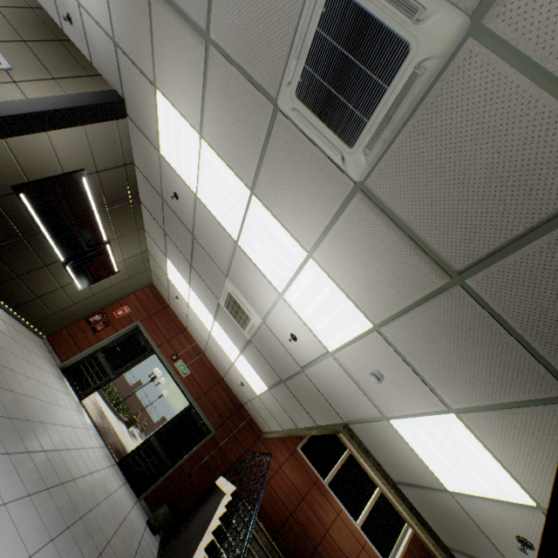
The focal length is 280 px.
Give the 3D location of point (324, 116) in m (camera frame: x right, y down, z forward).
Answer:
(0.34, -1.19, 2.04)

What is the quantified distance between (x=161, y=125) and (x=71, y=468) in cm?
535

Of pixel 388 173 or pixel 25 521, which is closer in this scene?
pixel 388 173

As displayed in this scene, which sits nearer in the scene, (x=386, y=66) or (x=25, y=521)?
(x=386, y=66)

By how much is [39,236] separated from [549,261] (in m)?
7.17

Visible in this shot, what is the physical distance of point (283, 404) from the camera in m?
5.84

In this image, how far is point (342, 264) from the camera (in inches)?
107

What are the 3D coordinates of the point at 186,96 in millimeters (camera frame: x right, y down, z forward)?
(-1074, -2112, 3227)

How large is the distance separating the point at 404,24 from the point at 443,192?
3.05 feet

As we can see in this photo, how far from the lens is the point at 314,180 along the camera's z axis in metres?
2.47

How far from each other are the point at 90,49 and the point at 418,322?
6172 mm

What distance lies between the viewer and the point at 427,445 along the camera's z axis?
308cm

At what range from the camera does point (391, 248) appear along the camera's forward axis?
223cm

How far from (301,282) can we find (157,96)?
3.10 m

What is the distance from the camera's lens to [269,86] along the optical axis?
2336 millimetres

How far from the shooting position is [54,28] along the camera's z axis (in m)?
4.82

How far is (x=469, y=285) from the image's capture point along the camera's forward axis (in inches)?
76.0

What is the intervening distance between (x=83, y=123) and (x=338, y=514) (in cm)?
1086

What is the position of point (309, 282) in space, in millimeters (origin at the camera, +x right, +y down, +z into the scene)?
(356, 35, 3211)

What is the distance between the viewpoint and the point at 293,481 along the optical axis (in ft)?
26.2

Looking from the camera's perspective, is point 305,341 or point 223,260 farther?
point 223,260

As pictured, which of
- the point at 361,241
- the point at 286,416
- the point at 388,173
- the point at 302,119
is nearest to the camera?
the point at 388,173

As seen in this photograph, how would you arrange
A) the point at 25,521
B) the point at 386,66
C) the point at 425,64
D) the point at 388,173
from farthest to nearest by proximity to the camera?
the point at 25,521, the point at 388,173, the point at 386,66, the point at 425,64
